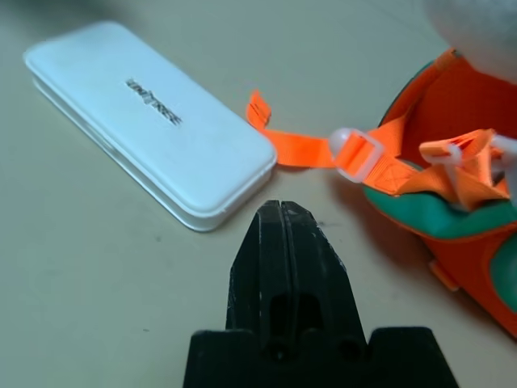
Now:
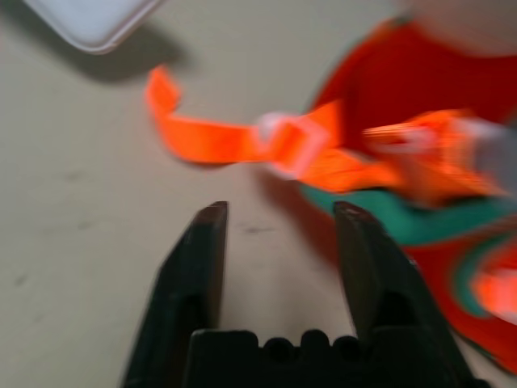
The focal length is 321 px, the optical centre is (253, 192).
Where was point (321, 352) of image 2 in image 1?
on the gripper
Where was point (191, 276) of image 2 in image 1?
on the gripper
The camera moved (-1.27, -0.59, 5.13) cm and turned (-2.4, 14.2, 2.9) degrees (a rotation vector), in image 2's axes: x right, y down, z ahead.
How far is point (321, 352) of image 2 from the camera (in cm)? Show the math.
Match in image 1: it moves with the camera, so can't triangulate
Depth ≈ 6.1 cm
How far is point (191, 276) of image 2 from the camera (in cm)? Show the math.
Match in image 1: it moves with the camera, so can't triangulate
Depth ≈ 7.7 cm
